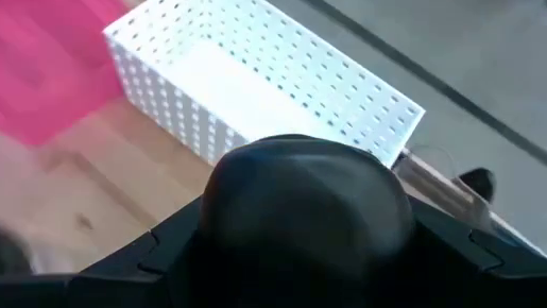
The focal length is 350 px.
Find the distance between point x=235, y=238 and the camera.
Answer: ~0.073 meters
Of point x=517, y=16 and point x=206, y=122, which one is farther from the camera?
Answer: point x=517, y=16
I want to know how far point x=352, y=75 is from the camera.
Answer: ~0.358 meters
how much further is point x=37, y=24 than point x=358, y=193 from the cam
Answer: ~0.368 meters
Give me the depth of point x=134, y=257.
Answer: ~0.064 meters
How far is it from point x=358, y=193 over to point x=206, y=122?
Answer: ~0.260 meters
